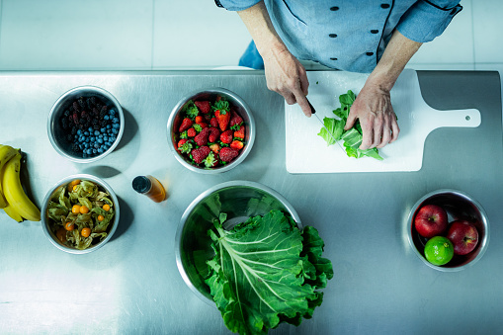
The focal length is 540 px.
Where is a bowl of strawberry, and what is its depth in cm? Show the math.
Location: (210, 130)
Endpoints: (171, 148), (250, 113)
Apparent span = √((250 − 171)² + (148 − 113)²) = 86 px
True span ≈ 18.9 cm
Distance from the camera = focal length × true span / apparent span = 540 × 18.9 / 86 = 118.7 cm
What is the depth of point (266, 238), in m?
1.063
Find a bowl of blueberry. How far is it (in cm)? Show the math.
Location: (85, 124)
Endpoints: (58, 152), (113, 96)
Apparent span = √((113 − 58)² + (152 − 96)²) = 78 px
True span ≈ 17.0 cm
Distance from the camera = focal length × true span / apparent span = 540 × 17.0 / 78 = 117.7 cm
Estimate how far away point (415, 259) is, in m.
1.207
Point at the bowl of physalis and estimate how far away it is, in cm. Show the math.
Location: (80, 213)
Endpoints: (58, 248), (101, 180)
Apparent span = √((101 − 58)² + (248 − 180)²) = 80 px
True span ≈ 17.0 cm
Distance from the camera = focal length × true span / apparent span = 540 × 17.0 / 80 = 114.8 cm
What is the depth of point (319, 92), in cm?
124.1
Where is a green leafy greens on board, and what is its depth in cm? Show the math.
Location: (349, 134)
Endpoints: (339, 96), (360, 157)
Apparent span = √((360 − 339)² + (157 − 96)²) = 65 px
True span ≈ 14.3 cm
Distance from the camera = focal length × true span / apparent span = 540 × 14.3 / 65 = 118.8 cm
